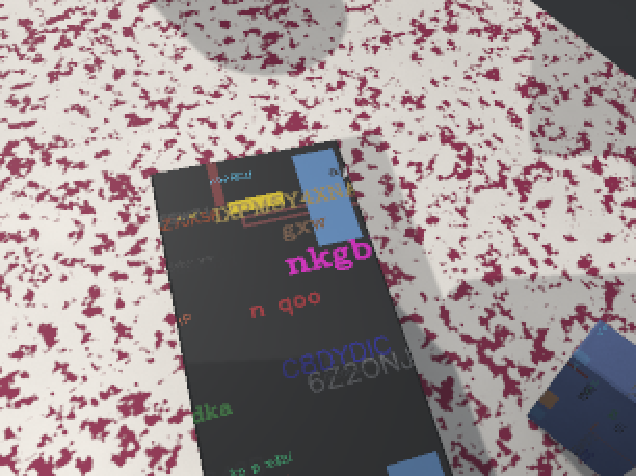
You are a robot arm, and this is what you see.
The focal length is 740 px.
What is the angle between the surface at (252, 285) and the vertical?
roughly 90°
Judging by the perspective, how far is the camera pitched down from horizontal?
roughly 58°
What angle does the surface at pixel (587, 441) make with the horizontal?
roughly 90°
